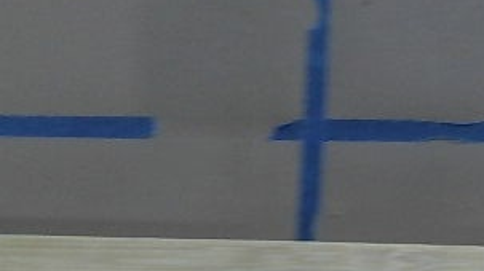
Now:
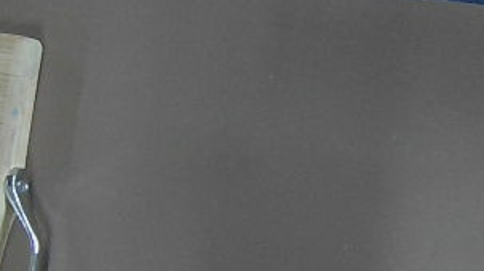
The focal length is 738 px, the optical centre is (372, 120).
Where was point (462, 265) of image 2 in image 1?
out of view
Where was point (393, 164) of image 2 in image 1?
out of view
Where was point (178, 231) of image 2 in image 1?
out of view
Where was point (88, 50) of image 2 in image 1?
out of view
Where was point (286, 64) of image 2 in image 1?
out of view
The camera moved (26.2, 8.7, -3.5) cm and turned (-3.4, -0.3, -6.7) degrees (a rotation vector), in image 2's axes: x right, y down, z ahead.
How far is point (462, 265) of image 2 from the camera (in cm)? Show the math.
In image 1: out of view, so can't triangulate
Depth by eye ≈ 33.5 cm
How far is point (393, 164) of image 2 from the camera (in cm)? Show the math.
In image 1: out of view, so can't triangulate
Depth by eye ≈ 33.8 cm
